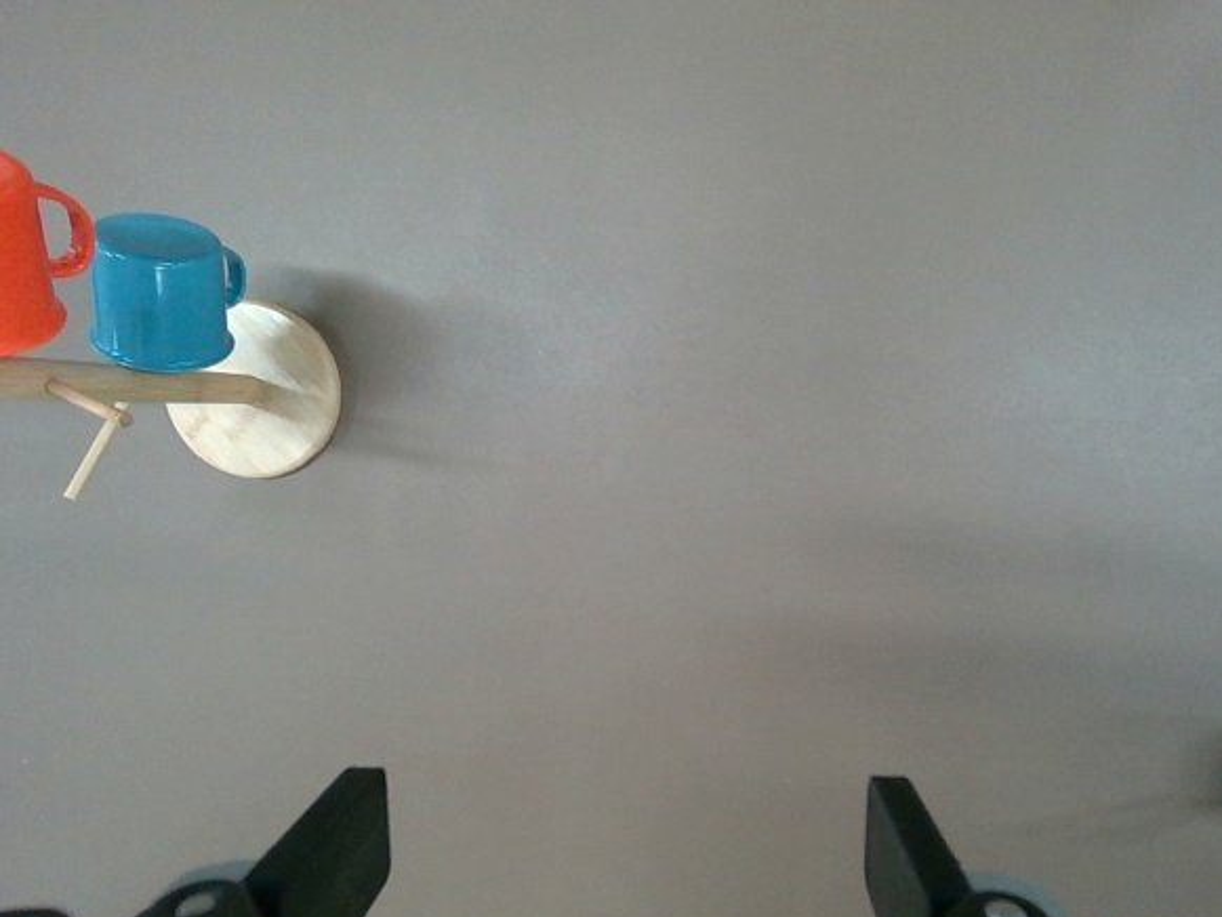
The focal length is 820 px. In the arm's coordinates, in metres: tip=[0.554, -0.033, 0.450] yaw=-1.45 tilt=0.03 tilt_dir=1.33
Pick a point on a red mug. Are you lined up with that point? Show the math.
Red mug: at (30, 306)
Going straight down, the gripper lands at: (683, 549)
Gap right in the picture ≈ -0.278 m
Gap up in the picture ≈ 0.143 m
Picture right, in the arm's axes = (cos(yaw), sin(yaw)) = (cos(-1.45), sin(-1.45)) = (0.121, -0.993)
Picture up, in the arm's axes = (-sin(yaw), cos(yaw)) = (0.993, 0.121)
Move = gap right × picture right + gap up × picture up = -0.278 × (0.121, -0.993) + 0.143 × (0.993, 0.121) = (0.108, 0.293) m
New position = tip + move = (0.554, -0.033) + (0.108, 0.293) = (0.662, 0.260) m
Distance to move = √(0.108² + 0.293²) = 0.312 m
Lined up (within 0.02 m)? 0.312 ≥ 0.02, so no
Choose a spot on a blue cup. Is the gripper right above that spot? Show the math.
Blue cup: at (165, 278)
Going straight down, the gripper lands at: (683, 549)
Gap right in the picture ≈ -0.281 m
Gap up in the picture ≈ 0.175 m
Picture right, in the arm's axes = (cos(yaw), sin(yaw)) = (cos(-1.45), sin(-1.45)) = (0.121, -0.993)
Picture up, in the arm's axes = (-sin(yaw), cos(yaw)) = (0.993, 0.121)
Move = gap right × picture right + gap up × picture up = -0.281 × (0.121, -0.993) + 0.175 × (0.993, 0.121) = (0.140, 0.300) m
New position = tip + move = (0.554, -0.033) + (0.140, 0.300) = (0.694, 0.267) m
Distance to move = √(0.140² + 0.300²) = 0.331 m
Lined up (within 0.02 m)? 0.331 ≥ 0.02, so no
